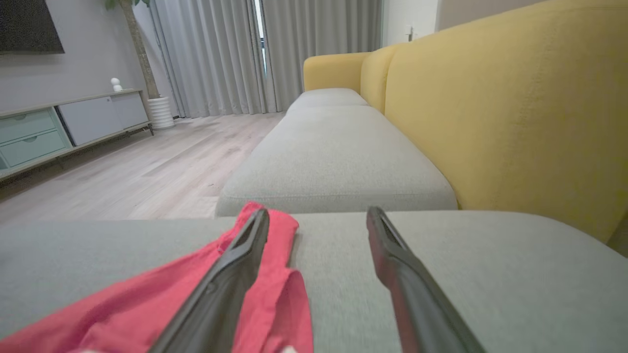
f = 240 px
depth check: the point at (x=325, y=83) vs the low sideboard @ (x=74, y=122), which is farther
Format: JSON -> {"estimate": "point at (x=325, y=83)"}
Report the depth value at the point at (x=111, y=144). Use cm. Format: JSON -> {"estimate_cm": 243.7}
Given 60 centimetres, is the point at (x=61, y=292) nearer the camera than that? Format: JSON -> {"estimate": true}
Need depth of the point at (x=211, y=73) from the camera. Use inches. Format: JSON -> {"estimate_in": 128.6}
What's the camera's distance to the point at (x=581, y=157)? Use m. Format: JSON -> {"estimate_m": 0.392}
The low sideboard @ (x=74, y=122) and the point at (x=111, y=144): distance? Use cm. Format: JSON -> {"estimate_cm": 69.4}
